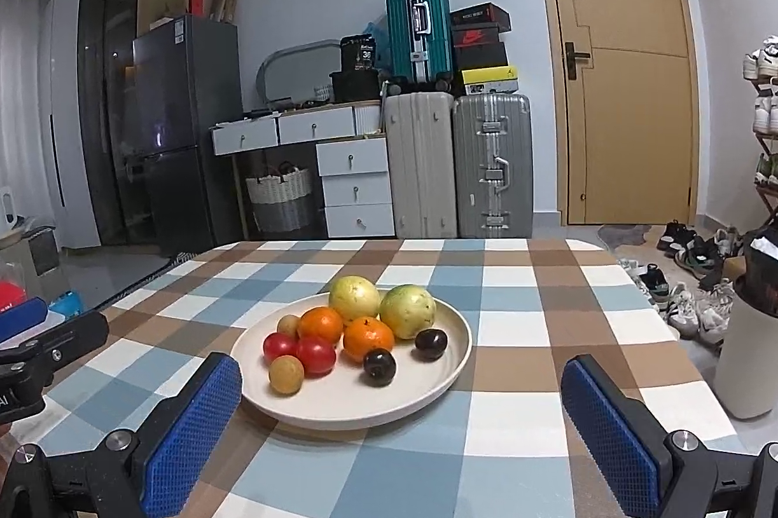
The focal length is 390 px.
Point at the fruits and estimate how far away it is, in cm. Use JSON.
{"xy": [358, 328], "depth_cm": 31.1}
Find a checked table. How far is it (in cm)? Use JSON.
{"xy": [511, 440], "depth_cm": 22.2}
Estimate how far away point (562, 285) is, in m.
0.435
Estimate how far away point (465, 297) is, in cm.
43.1
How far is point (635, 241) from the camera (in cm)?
184.4
